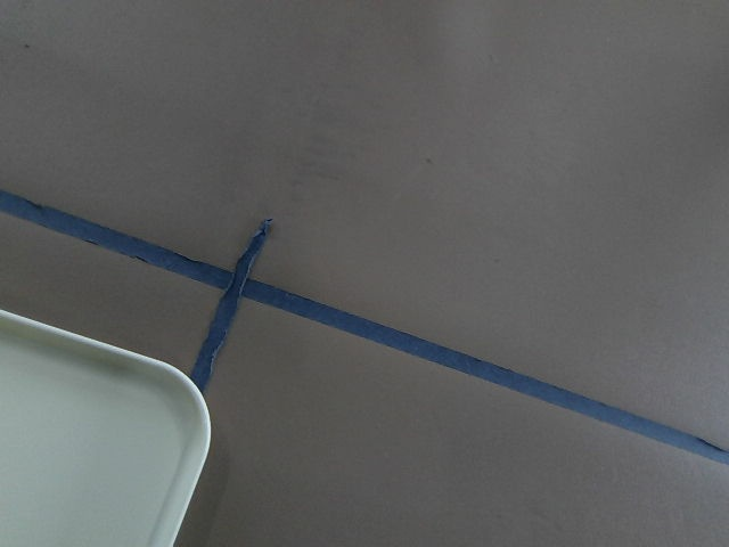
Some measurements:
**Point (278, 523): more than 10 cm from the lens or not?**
Yes

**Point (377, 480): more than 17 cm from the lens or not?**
Yes

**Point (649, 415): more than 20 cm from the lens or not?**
Yes

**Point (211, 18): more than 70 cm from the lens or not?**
No

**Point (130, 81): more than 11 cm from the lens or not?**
Yes

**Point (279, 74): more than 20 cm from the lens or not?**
Yes

